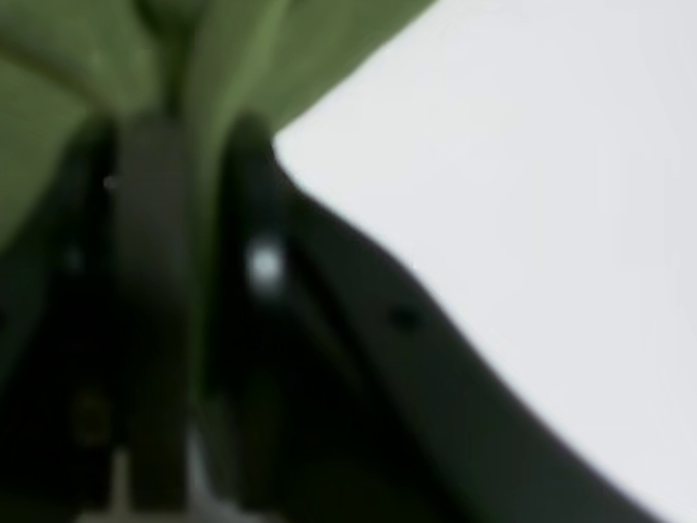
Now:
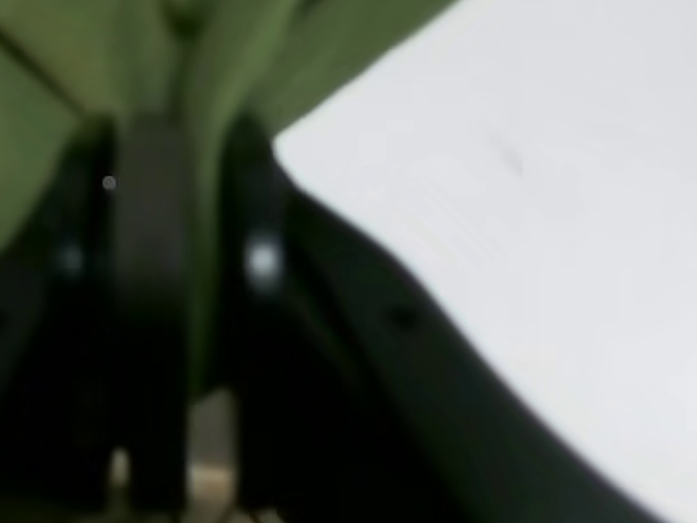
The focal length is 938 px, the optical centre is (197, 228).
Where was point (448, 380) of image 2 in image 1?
on the gripper
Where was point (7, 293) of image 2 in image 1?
on the gripper
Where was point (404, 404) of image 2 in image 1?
on the gripper
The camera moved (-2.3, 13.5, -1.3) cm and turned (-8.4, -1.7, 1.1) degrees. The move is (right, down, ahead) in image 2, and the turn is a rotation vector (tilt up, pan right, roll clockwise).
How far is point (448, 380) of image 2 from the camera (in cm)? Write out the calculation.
Same point in image 1: it moves with the camera, so can't triangulate
Estimated depth ≈ 7.3 cm
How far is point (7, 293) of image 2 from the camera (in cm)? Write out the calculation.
Same point in image 1: it moves with the camera, so can't triangulate
Estimated depth ≈ 8.5 cm
